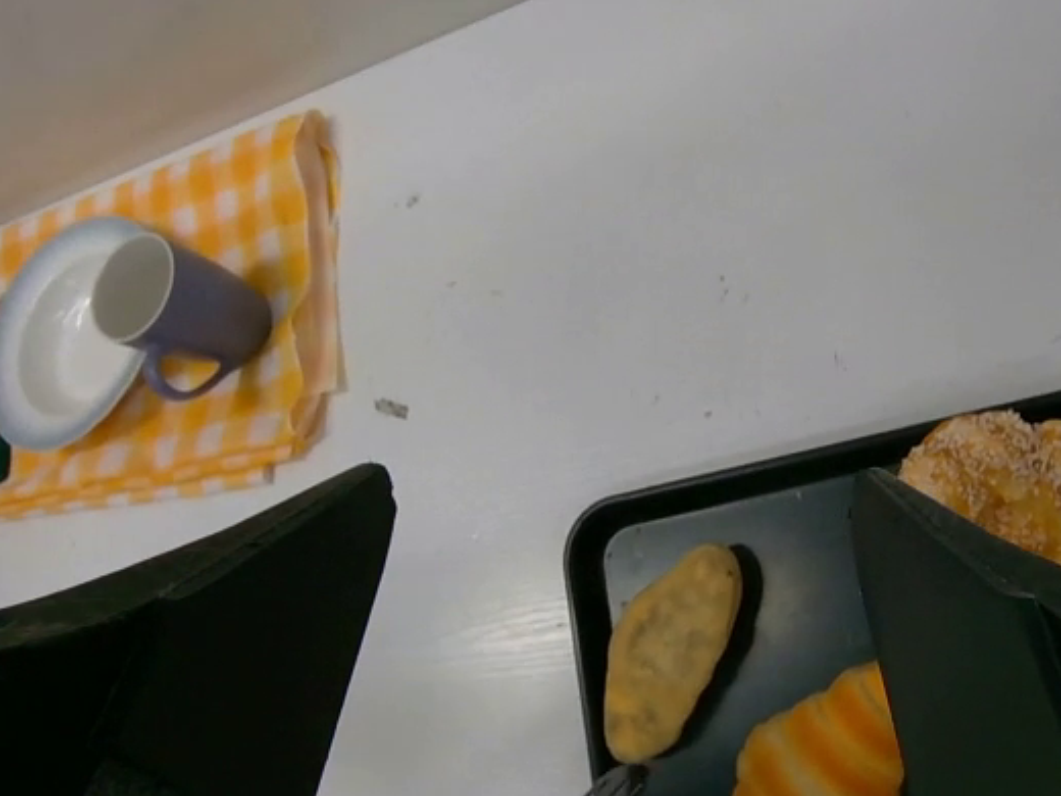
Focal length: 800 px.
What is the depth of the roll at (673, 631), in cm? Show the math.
Physical span ≈ 13.0 cm
Edges: (612, 754), (716, 546)
Span in pixels = sqrt((716 - 612)^2 + (754 - 546)^2) = 233 px
Distance = focal length * physical span / span in pixels = 800 * 13.0 / 233 = 44.6 cm
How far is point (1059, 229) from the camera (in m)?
0.460
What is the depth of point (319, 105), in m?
0.696
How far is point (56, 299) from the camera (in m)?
0.712
